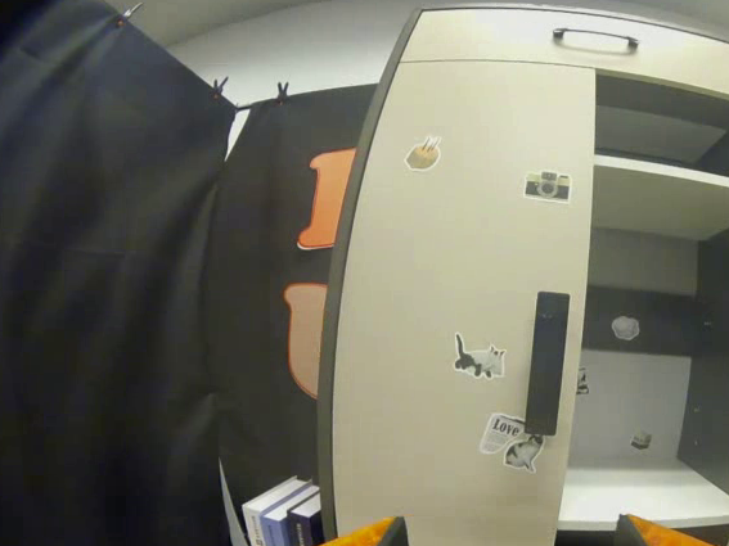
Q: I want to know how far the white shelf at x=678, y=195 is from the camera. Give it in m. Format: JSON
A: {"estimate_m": 0.398}
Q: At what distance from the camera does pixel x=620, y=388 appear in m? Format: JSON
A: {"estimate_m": 0.579}
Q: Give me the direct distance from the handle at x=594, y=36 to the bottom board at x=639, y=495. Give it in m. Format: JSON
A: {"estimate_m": 0.734}
